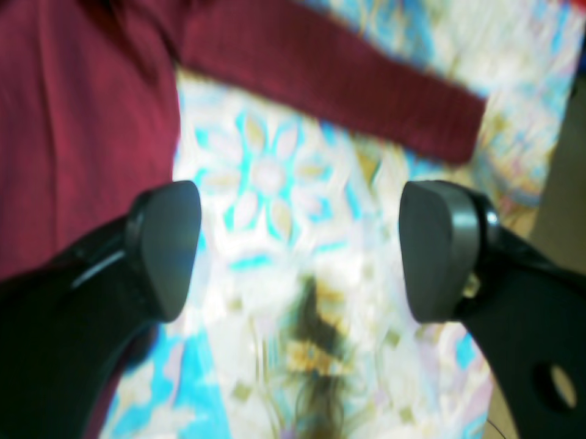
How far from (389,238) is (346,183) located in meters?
0.035

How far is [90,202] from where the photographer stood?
130mm

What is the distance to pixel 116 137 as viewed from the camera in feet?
0.459

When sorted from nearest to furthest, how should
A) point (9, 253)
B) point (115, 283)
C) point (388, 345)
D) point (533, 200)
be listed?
point (115, 283) → point (9, 253) → point (388, 345) → point (533, 200)

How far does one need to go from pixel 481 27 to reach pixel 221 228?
233mm

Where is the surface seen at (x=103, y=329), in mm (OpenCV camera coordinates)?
(-41, 24, 74)

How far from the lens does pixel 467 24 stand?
0.737ft

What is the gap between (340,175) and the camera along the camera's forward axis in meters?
0.165

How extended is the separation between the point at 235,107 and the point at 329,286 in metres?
0.096

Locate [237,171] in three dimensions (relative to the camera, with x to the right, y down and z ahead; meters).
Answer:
(-0.025, -0.022, 0.153)

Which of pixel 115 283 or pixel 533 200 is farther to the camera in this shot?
pixel 533 200

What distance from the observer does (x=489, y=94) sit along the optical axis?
21.0 cm

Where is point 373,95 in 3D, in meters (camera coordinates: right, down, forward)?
(0.044, -0.068, 0.180)

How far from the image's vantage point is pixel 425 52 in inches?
8.10

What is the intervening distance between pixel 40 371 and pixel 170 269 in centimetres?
3.4

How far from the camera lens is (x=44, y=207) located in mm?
129

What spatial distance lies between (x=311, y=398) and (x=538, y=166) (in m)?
0.198

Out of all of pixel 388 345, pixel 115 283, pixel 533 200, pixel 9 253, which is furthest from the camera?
pixel 533 200

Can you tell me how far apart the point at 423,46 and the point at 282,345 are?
0.646 ft

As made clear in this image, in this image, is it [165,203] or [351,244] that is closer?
[165,203]

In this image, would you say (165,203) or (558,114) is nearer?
(165,203)

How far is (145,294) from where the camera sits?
8.2 cm

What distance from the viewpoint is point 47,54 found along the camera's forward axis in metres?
0.139
